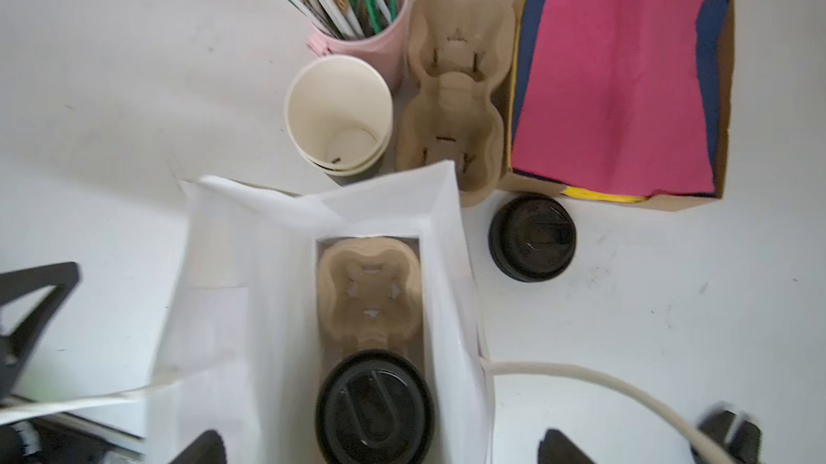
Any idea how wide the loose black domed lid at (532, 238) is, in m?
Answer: Roughly 0.088 m.
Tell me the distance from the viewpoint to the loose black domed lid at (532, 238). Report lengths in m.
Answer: It's about 0.366 m away.
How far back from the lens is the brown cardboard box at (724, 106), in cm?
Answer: The camera is 34.3 cm from the brown cardboard box at (724, 106).
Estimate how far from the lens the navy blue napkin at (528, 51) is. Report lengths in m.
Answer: Approximately 0.362 m.
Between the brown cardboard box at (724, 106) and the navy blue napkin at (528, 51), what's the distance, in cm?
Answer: It's about 19.4 cm.
